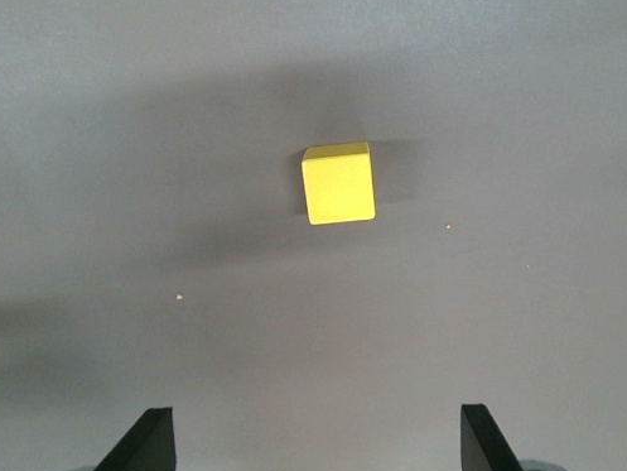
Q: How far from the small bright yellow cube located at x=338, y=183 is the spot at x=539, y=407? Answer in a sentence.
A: The distance separating the spot at x=539, y=407 and the small bright yellow cube located at x=338, y=183 is roughly 31.9 centimeters.
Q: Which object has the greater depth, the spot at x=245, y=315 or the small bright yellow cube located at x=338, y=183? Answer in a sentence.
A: Seen from the camera, of the spot at x=245, y=315 and the small bright yellow cube located at x=338, y=183 the further one is the spot at x=245, y=315.
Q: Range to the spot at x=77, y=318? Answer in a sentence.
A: As far as I can tell, the spot at x=77, y=318 is 47.0 centimeters from the camera.
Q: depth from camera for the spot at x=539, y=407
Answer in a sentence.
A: As far as I can tell, the spot at x=539, y=407 is 47.3 centimeters from the camera.
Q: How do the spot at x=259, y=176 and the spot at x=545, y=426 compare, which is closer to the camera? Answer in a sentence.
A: Weighing the spot at x=259, y=176 against the spot at x=545, y=426 for camera distance, the nearer is the spot at x=259, y=176.
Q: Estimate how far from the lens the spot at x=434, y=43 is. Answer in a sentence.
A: From the lens, the spot at x=434, y=43 is about 35.8 centimeters away.
